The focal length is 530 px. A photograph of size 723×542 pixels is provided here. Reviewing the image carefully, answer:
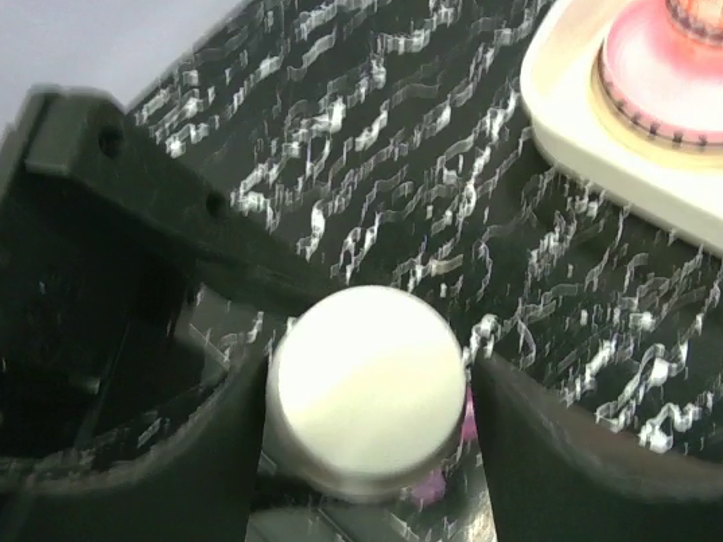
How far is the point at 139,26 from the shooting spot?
0.68 m

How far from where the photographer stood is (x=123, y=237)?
5.65 inches

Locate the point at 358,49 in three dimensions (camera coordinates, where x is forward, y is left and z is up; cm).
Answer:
(66.3, 0.3, 27.7)

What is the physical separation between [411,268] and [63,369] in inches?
16.93

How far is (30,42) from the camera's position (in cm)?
60.4

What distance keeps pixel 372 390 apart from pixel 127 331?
7.9 centimetres

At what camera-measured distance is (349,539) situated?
455 millimetres

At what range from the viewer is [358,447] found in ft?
0.36

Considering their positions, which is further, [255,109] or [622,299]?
[255,109]

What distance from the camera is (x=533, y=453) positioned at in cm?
9.4

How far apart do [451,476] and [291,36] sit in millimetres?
563

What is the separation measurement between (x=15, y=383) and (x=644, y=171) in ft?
1.56

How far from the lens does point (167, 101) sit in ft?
2.24

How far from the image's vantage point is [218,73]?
2.251ft

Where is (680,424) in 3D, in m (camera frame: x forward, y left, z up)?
(0.445, -0.278, -0.134)

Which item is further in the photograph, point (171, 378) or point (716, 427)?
point (716, 427)

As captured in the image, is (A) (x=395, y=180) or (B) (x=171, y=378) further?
(A) (x=395, y=180)

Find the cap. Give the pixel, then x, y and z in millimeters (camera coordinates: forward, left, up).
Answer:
(368,386), at (110, -1, -24)
